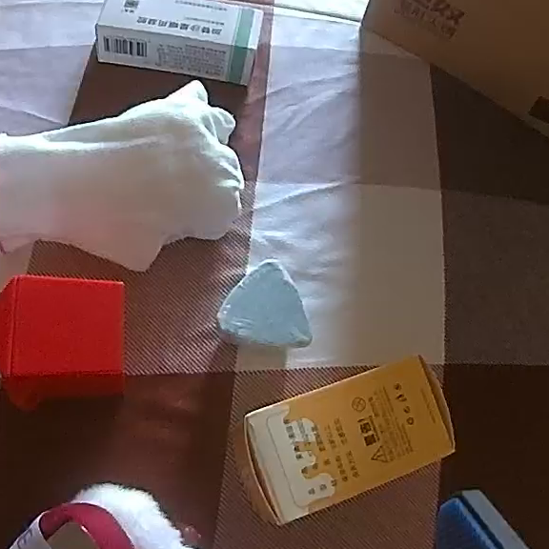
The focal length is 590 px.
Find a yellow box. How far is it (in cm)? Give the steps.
Position in the image: (349, 438)
Edges: (324, 385), (362, 495)
Size in pixels = √((362 − 324)² + (495 − 385)²) = 116 px
Real size ≈ 4.6 cm
Distance from the camera = focal length × real size ÷ size in pixels = 590 × 4.6 ÷ 116 = 23.4 cm
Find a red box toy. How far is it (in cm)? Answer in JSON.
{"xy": [63, 337], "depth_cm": 22.3}
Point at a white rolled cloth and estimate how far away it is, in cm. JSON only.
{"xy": [109, 180], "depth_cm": 25.8}
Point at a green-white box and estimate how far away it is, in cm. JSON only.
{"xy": [181, 33], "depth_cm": 29.6}
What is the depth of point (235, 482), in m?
0.258
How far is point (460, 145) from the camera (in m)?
0.322
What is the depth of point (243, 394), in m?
0.271
